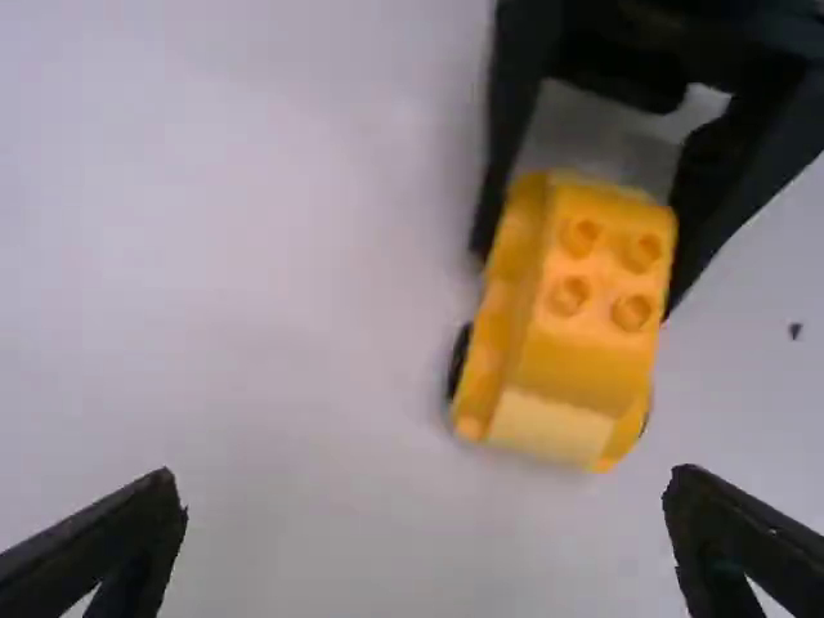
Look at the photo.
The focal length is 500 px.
Query: Determine if the yellow vehicle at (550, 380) is positioned left of the end effector. Reply YES or NO.
Result: NO
Query: Would the yellow vehicle remain out ahead of the end effector after it moves 30mm forward? Reply YES or NO.
Result: YES
